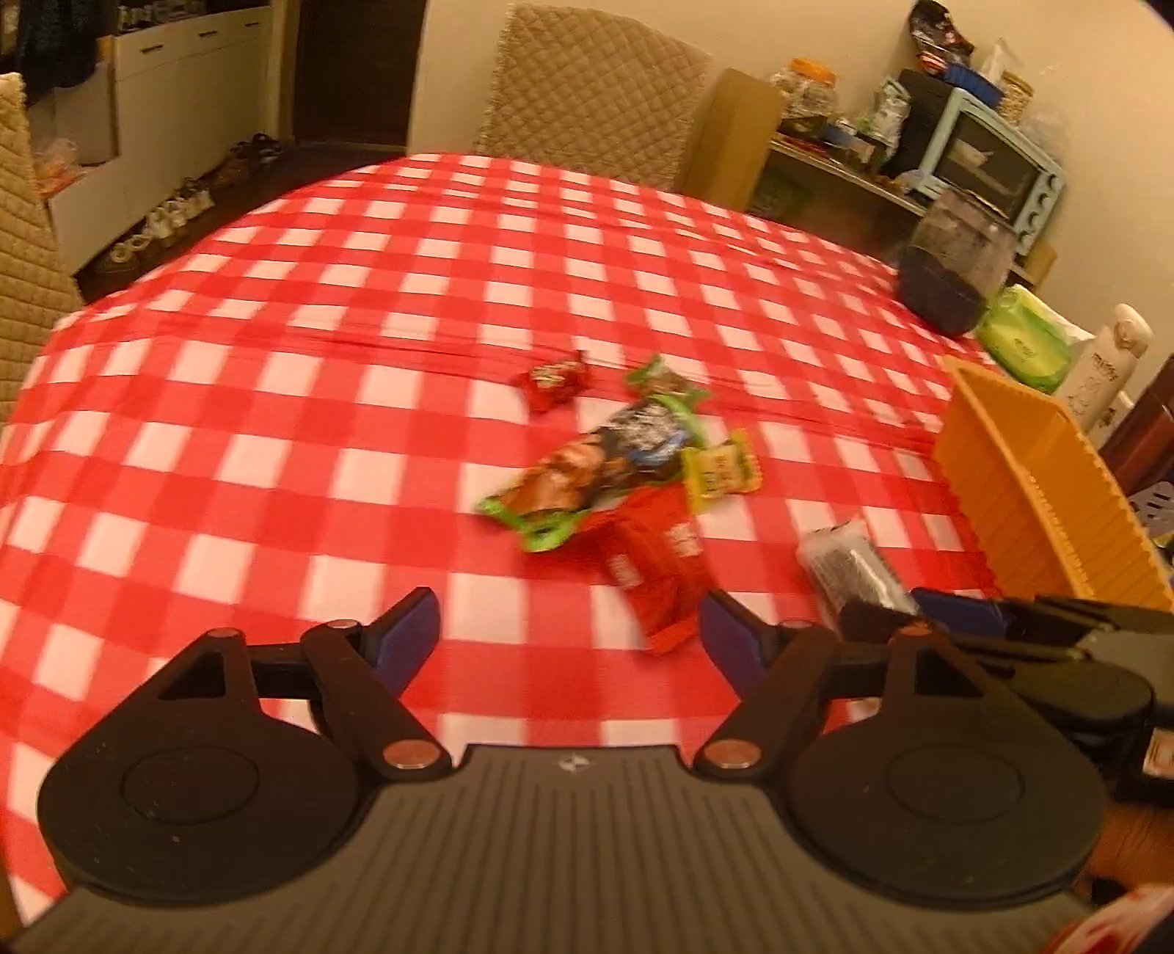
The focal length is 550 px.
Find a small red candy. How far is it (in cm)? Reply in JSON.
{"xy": [555, 379], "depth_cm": 26.7}
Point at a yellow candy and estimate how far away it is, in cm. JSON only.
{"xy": [720, 470], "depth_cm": 25.0}
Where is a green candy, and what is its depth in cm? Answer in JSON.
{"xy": [661, 375], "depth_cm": 29.1}
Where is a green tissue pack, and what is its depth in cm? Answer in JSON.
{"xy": [1028, 338], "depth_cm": 49.9}
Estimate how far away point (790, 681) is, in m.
0.076
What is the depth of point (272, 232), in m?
0.344
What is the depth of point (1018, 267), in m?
0.991
